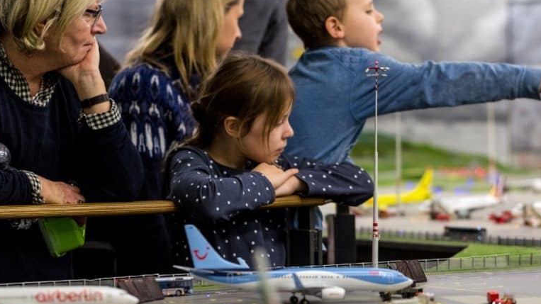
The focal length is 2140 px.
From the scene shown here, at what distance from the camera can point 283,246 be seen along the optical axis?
5482 millimetres

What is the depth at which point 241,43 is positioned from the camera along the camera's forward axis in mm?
8857

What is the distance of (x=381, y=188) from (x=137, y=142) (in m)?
9.69

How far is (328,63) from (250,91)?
983mm

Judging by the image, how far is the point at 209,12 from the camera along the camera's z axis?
673 centimetres

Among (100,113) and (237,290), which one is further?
(100,113)

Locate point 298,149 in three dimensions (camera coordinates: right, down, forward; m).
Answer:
(0.08, -0.01, 6.31)

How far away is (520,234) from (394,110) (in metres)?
1.95

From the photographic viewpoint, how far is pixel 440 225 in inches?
369

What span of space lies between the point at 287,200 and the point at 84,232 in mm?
654

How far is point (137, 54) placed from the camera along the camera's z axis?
6.88 m

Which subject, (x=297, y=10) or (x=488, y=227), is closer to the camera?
(x=297, y=10)

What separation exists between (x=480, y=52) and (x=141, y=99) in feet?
59.9

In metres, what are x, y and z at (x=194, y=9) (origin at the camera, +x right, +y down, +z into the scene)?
(-0.24, -0.45, 6.70)

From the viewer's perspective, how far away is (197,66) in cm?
677

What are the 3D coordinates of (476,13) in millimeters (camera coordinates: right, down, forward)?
(2388, -1606, 24796)

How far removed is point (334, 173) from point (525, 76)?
2.04 ft

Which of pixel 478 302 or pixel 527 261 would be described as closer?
pixel 478 302

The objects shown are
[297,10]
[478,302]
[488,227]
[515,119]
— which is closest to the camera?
[478,302]

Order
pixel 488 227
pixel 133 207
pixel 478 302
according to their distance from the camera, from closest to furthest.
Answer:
pixel 478 302 → pixel 133 207 → pixel 488 227

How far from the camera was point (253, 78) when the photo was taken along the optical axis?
17.6 feet

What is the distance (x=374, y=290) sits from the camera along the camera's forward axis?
12.4 feet

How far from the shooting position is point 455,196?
13022mm
